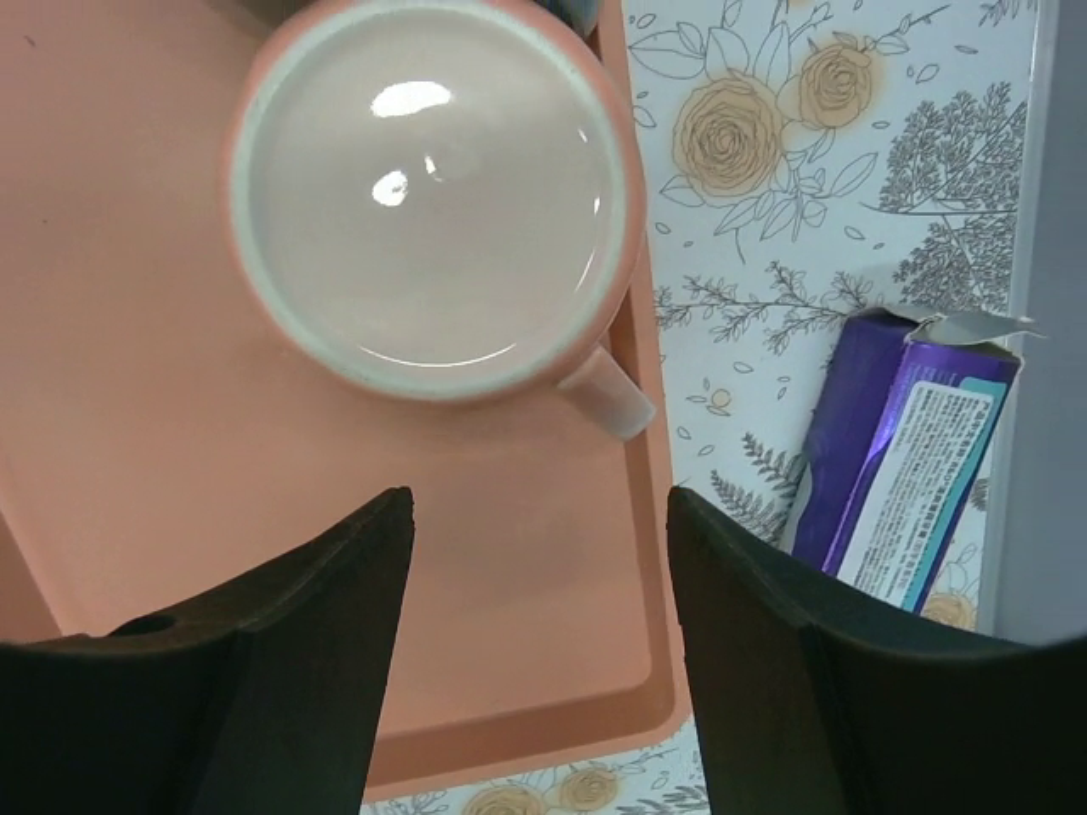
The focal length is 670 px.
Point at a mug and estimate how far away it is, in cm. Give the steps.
Location: (435, 187)
Edges: (226, 219), (644, 219)
Span in the image = 644 - 226 = 418 px
True span ≈ 7.7 cm
Distance = focal length · true span / span in the image = 670 · 7.7 / 418 = 12.3 cm
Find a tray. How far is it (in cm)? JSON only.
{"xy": [179, 449], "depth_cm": 22.0}
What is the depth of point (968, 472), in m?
0.23
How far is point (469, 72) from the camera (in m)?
0.11
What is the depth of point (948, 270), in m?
0.25
